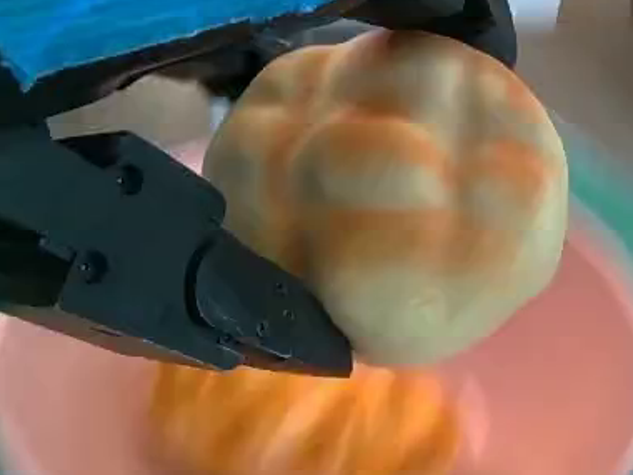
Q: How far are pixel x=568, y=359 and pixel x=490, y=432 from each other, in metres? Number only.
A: 0.040
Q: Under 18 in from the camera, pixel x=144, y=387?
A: Yes
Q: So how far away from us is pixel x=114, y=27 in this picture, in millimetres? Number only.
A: 59
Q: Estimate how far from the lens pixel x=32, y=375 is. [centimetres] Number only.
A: 19.0
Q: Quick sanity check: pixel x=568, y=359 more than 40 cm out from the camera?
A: No
